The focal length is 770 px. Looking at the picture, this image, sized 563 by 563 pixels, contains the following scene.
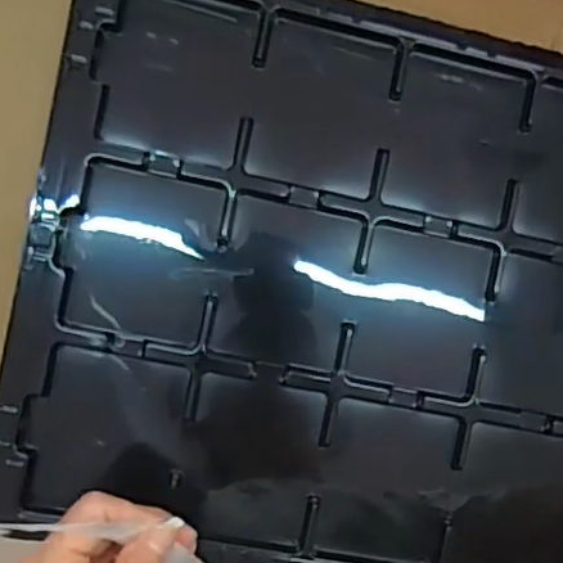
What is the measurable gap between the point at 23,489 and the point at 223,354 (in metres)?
0.133

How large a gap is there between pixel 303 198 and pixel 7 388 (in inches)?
7.85

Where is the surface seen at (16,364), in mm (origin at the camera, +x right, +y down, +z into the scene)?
(-147, 47, 443)

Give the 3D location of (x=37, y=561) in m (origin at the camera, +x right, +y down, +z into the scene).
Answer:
(-0.110, 0.128, 0.354)

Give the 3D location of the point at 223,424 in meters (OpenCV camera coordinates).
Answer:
(-0.067, 0.170, 0.903)

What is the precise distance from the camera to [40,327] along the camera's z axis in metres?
0.440

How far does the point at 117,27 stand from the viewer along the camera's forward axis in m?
0.449

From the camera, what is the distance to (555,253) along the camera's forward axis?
45.8 centimetres

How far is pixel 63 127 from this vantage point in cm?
44.7

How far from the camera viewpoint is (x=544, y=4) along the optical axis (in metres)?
0.473

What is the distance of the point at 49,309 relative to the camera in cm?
44.0

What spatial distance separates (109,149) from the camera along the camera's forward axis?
1.468 feet

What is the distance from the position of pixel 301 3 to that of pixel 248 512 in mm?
368

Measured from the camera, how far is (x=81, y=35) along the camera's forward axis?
0.446 m

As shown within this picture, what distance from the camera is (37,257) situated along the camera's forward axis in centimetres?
44.2
